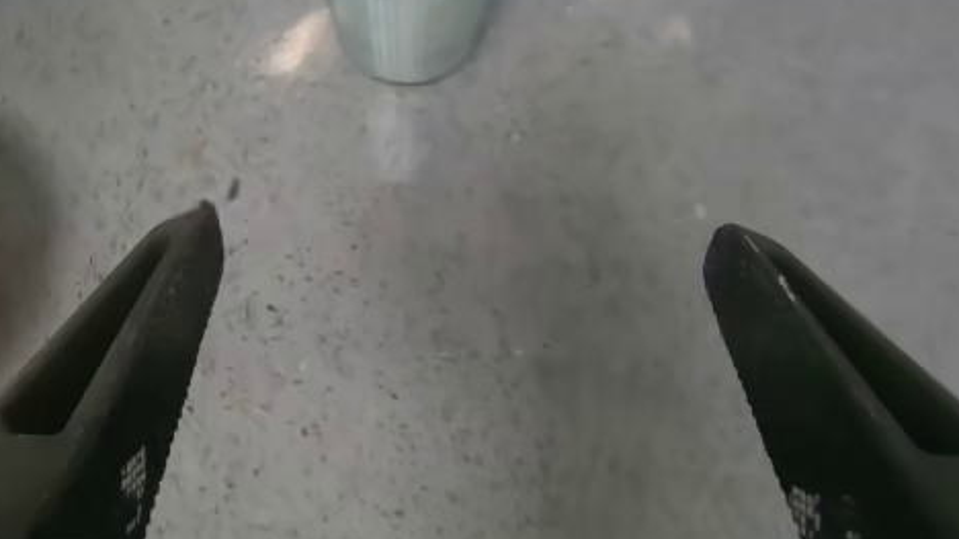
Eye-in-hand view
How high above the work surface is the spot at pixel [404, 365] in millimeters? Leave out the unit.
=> 0
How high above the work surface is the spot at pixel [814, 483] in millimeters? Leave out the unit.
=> 194
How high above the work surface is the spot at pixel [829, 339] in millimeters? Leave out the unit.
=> 197
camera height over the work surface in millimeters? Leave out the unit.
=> 286
